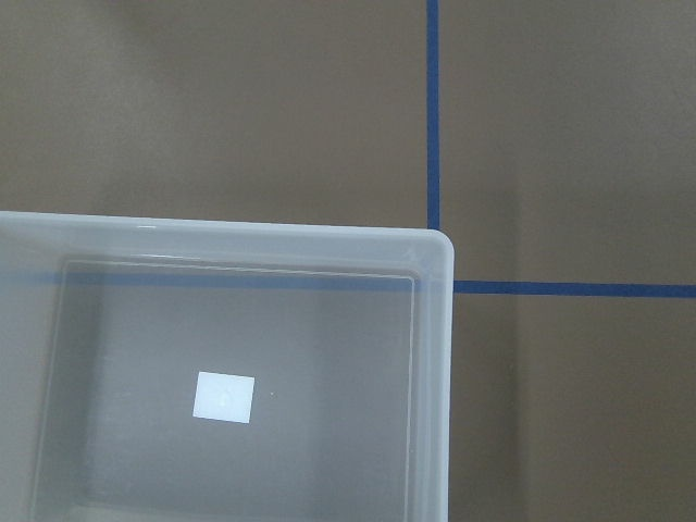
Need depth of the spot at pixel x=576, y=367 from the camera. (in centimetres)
38.6 cm

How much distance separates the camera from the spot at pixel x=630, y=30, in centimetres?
42.4 cm

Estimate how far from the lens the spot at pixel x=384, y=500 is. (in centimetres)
38.0 cm

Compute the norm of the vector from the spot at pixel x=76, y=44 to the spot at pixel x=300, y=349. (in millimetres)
342 mm

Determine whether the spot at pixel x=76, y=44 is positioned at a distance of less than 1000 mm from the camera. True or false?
True

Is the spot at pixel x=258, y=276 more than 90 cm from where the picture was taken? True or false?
False

